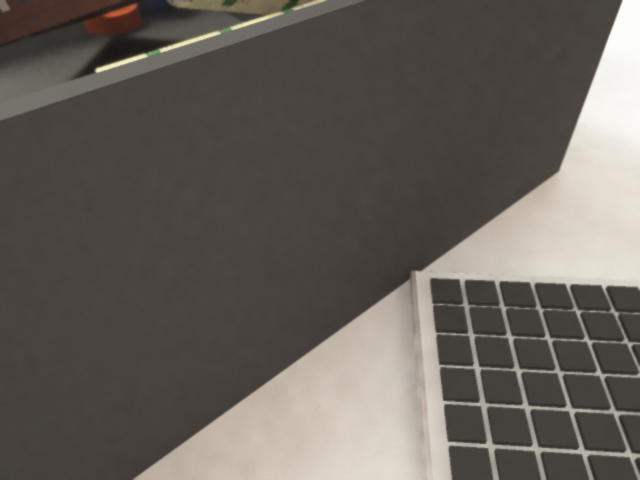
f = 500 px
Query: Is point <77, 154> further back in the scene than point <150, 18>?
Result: no
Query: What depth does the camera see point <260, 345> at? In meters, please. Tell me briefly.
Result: Roughly 0.23 m from the viewpoint.
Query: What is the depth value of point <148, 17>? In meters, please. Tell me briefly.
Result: 0.62 m.
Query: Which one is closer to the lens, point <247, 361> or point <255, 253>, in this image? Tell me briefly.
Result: Point <255, 253>, it seems.
